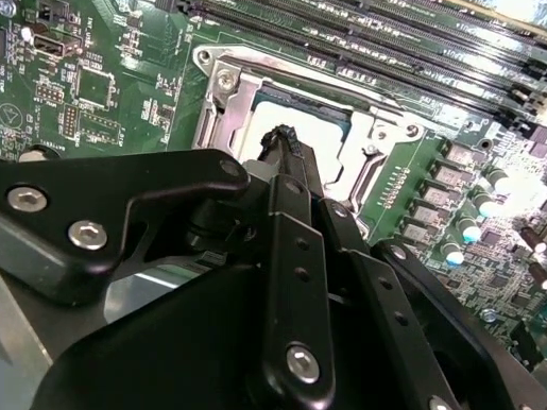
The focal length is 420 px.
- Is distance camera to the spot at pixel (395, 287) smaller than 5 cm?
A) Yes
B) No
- B)
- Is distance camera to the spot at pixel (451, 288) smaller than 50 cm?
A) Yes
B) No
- A)
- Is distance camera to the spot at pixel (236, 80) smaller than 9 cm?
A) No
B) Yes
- A)
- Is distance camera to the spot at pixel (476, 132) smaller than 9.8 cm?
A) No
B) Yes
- A)
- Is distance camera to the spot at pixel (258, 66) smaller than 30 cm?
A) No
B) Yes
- B)
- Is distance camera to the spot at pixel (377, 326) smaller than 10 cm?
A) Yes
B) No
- A)
